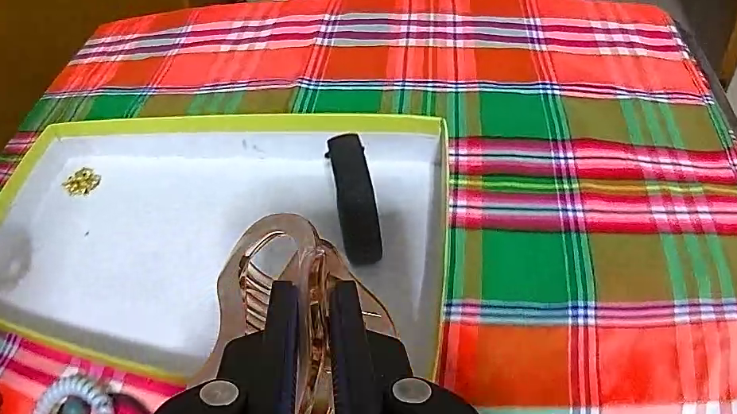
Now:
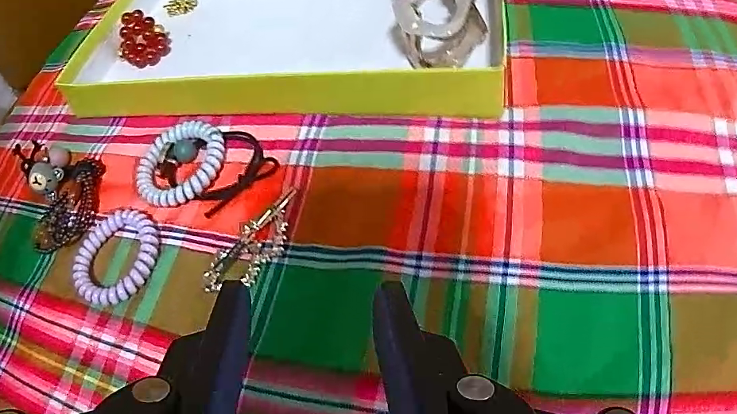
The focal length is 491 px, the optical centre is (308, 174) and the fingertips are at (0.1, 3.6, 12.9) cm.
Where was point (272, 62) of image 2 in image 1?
[176, 287]
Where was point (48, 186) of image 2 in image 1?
out of view
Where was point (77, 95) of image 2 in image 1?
out of view
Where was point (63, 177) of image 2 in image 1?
out of view
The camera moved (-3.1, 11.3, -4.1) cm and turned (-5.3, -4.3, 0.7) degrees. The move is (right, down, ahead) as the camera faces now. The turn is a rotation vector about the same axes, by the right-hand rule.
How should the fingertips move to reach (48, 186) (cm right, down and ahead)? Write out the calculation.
Same point in image 1: out of view, so can't triangulate
Depth ~ 27.2 cm
Right of the camera ~ -16.0 cm
Down from the camera ~ 0.7 cm
From the fingertips = (right, down, depth) - fingertips = (-16.0, 0.7, 27.2) - (0.1, 3.6, 12.9) = (-16.1, -2.9, 14.3) cm
Would closing now pinch that exact spot? no
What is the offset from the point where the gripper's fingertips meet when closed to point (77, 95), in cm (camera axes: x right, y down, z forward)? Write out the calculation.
Same point in image 1: out of view, so can't triangulate
Depth ~ 29.9 cm
Right of the camera ~ -15.4 cm
Down from the camera ~ -5.3 cm
From the fingertips = (right, down, depth) - fingertips = (-15.4, -5.3, 29.9) - (0.1, 3.6, 12.9) = (-15.5, -8.9, 17.0) cm
Would closing now pinch that exact spot? no
